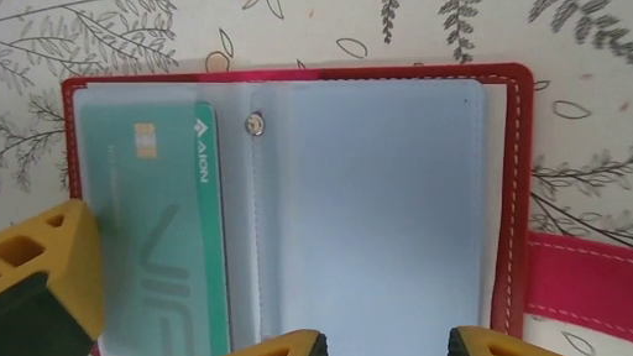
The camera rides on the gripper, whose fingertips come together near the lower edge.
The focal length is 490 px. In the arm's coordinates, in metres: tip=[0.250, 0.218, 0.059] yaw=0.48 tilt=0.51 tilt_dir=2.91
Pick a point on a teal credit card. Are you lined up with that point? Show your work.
Teal credit card: at (156, 239)
Going straight down, the gripper lands at: (450, 280)
Gap right in the picture ≈ -0.092 m
Gap up in the picture ≈ 0.007 m
Picture right, in the arm's axes = (cos(yaw), sin(yaw)) = (cos(0.48), sin(0.48)) = (0.887, 0.462)
Picture up, in the arm's axes = (-sin(yaw), cos(yaw)) = (-0.462, 0.887)
Move = gap right × picture right + gap up × picture up = -0.092 × (0.887, 0.462) + 0.007 × (-0.462, 0.887) = (-0.085, -0.036) m
Goal = tip + move = (0.250, 0.218) + (-0.085, -0.036) = (0.165, 0.182) m
Distance to move = √((-0.085)² + (-0.036)²) = 0.092 m
Lined up (within 0.02 m)? 0.092 ≥ 0.02, so no
